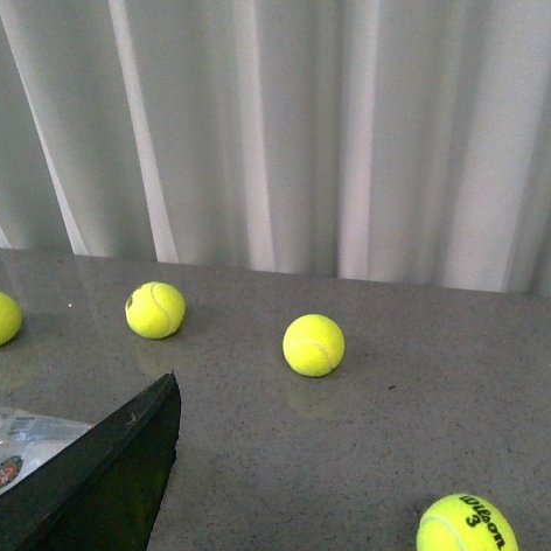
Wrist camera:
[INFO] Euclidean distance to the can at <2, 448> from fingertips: 14 inches.
